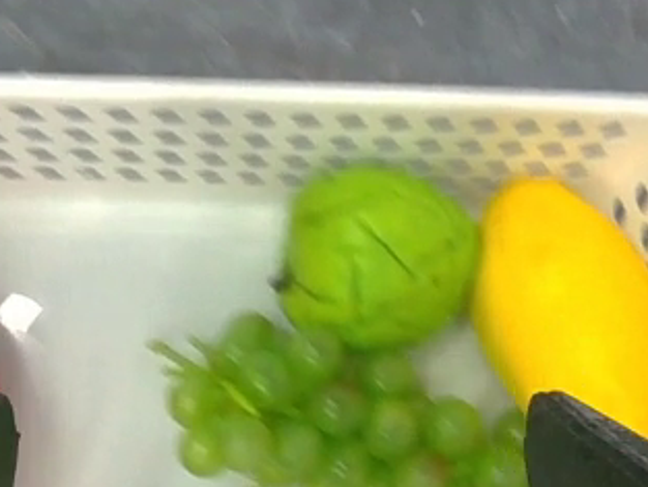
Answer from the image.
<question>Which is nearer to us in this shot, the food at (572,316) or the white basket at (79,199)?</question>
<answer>The nearer to the camera, of the food at (572,316) and the white basket at (79,199), is the food.</answer>
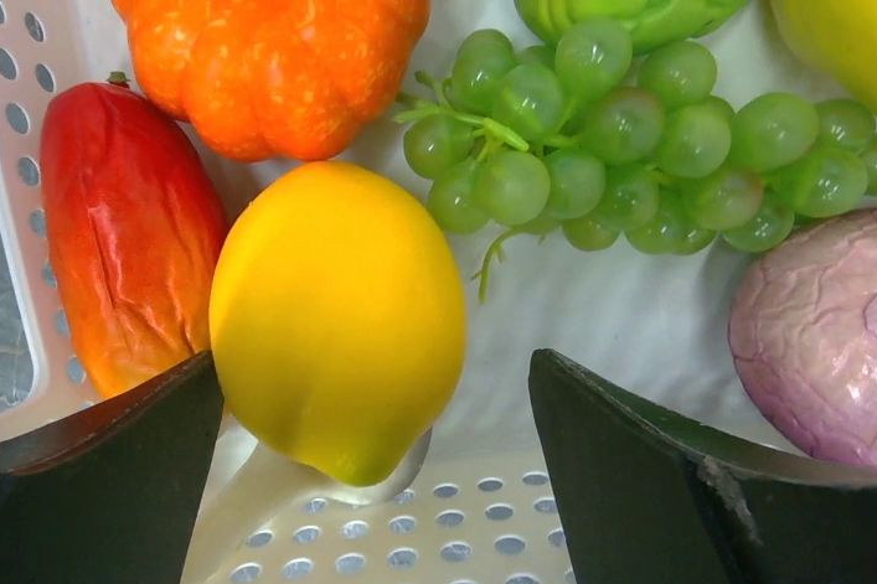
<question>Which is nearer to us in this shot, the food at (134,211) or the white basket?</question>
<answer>The nearer to the camera, of the food at (134,211) and the white basket, is the food.</answer>
